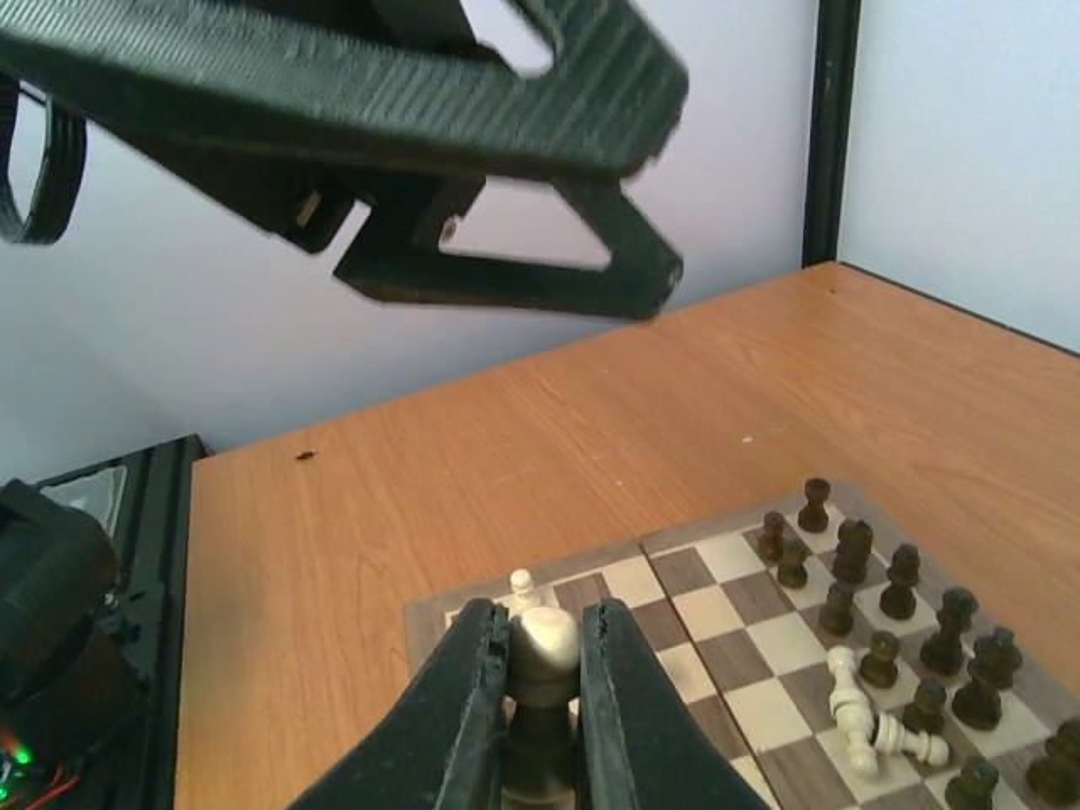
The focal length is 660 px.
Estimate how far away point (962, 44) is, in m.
0.574
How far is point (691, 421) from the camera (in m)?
0.537
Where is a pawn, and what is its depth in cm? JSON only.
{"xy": [880, 670], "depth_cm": 29.9}
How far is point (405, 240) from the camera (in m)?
0.156
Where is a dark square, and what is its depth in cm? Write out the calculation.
Position in the image: (733, 658)
Edge pixels: (705, 669), (758, 652)
Apparent size = sqrt((758 - 705)^2 + (669 - 652)^2) = 56 px
Real size ≈ 2.8 cm
Distance = focal length * real size / apparent size = 660 * 2.8 / 56 = 33.0 cm
